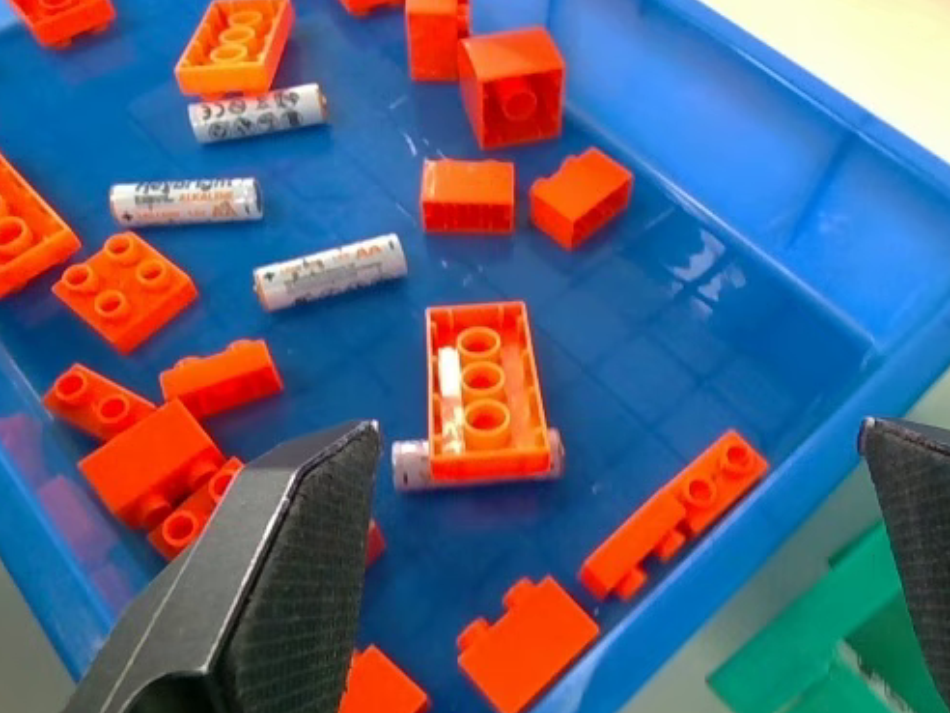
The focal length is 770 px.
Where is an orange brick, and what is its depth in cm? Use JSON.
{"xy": [126, 290], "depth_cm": 22.8}
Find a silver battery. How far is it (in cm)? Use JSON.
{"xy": [246, 116], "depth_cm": 26.8}
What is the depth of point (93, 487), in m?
0.19
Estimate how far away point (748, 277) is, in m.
0.25
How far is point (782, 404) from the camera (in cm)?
22.8
